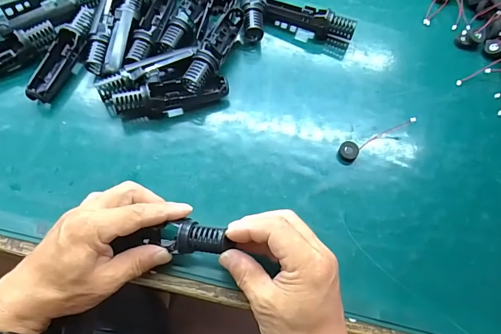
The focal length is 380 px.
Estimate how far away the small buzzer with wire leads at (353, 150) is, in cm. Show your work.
Opposite edges: (337, 158), (416, 117)
Real span ≈ 9.7 cm
Apparent span = √((416 - 337)² + (158 - 117)²) = 89 px
Depth = focal length · real span / apparent span = 380 · 9.7 / 89 = 41.4 cm
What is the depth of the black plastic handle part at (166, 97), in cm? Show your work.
Opposite edges: (105, 106), (229, 91)
Real span ≈ 13.5 cm
Apparent span = √((229 - 105)² + (106 - 91)²) = 125 px
Depth = focal length · real span / apparent span = 380 · 13.5 / 125 = 41.0 cm
